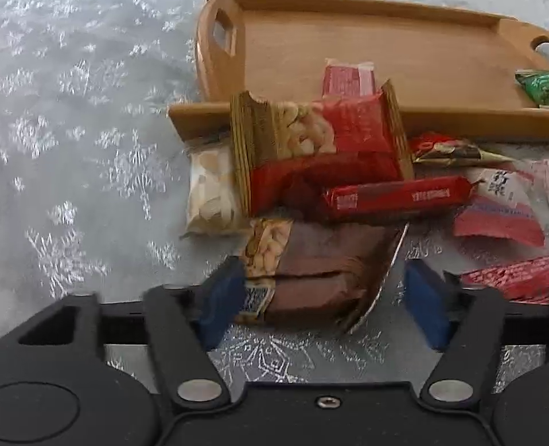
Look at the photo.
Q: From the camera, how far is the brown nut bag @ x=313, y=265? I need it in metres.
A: roughly 0.161 metres
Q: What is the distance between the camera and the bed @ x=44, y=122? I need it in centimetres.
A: roughly 25.0 centimetres
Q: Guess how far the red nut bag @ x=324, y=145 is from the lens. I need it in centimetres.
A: roughly 19.2 centimetres
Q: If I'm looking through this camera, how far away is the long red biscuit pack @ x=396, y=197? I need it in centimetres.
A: roughly 17.8 centimetres
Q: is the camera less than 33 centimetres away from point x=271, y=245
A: yes
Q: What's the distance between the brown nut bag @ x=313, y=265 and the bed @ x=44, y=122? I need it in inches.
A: roughly 8.1 inches
